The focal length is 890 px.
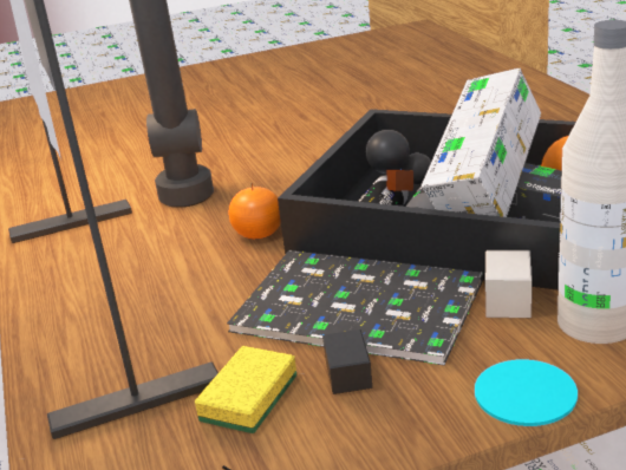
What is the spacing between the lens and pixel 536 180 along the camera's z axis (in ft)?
3.33

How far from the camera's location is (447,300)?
3.034ft

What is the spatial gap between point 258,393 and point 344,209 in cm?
28.4

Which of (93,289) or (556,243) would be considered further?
(93,289)

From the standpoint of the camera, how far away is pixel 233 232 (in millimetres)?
1140

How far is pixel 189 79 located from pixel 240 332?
92.2 cm

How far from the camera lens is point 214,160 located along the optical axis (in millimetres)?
1362

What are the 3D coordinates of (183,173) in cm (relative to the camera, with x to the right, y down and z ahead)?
(-17.6, -8.4, 121.3)

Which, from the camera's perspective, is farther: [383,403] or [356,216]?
[356,216]

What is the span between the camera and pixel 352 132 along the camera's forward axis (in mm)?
1200

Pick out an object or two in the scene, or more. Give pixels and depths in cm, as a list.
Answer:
- sponge (246,389): 80.6 cm
- cube (399,180): 107.2 cm
- block (347,361): 81.3 cm

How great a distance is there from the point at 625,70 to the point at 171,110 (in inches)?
24.21

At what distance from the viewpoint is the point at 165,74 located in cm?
113.9

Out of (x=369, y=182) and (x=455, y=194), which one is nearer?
(x=455, y=194)

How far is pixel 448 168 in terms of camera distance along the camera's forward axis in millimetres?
966

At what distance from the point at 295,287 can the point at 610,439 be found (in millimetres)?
984

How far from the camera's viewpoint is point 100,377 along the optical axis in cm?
88.8

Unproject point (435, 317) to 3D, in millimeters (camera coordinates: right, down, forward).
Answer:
(124, 84, 900)
